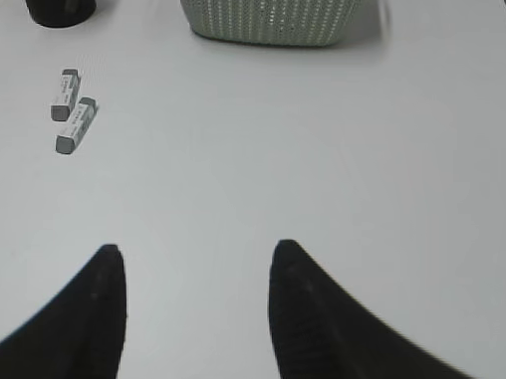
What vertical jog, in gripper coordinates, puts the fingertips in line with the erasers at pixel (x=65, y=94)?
Down: 0.042 metres.
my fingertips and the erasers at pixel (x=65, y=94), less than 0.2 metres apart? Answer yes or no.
No.
